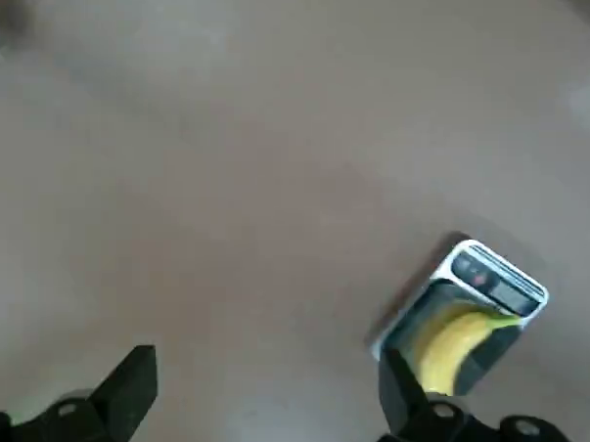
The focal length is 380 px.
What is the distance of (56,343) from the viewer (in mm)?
542

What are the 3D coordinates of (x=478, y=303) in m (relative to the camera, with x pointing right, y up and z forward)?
(0.238, -0.107, 0.489)

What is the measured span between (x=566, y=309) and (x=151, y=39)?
0.633 meters

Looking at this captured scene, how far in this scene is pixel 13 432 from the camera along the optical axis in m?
0.094

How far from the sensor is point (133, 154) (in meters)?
0.462

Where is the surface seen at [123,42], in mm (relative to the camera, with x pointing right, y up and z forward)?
(-192, 201, 425)

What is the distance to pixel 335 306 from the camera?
521 millimetres

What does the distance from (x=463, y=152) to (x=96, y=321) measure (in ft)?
1.770

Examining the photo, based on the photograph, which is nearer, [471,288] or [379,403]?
[471,288]

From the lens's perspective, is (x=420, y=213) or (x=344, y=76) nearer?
(x=344, y=76)

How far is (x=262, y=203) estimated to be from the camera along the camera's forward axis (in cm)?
47.9

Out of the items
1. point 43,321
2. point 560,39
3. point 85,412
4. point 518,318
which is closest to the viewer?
point 85,412

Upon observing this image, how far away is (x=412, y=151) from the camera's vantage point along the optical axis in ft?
1.507

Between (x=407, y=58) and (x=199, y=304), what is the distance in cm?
40.6

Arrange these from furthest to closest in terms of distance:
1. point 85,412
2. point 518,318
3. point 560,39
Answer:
1. point 518,318
2. point 560,39
3. point 85,412

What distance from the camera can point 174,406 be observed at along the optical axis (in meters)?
0.573

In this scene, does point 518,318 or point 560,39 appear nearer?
point 560,39

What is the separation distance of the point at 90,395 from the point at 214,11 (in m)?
0.418

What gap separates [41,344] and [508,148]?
0.687m

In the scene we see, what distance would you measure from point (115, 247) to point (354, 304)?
33.0 centimetres

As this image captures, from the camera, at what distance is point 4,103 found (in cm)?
44.4

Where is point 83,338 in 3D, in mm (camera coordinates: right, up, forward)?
(-306, -171, 539)

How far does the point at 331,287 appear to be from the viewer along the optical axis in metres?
0.512
